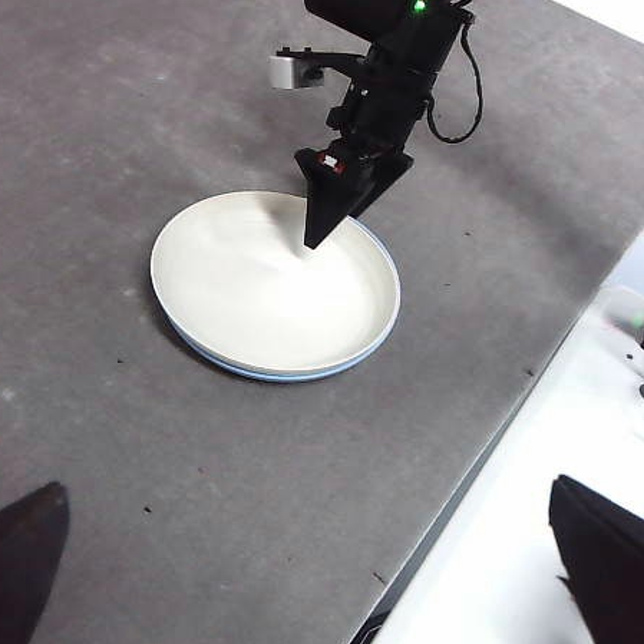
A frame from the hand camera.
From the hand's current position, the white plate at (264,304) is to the left.
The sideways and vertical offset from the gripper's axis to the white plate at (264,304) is 4.0 cm to the left and 8.8 cm down.
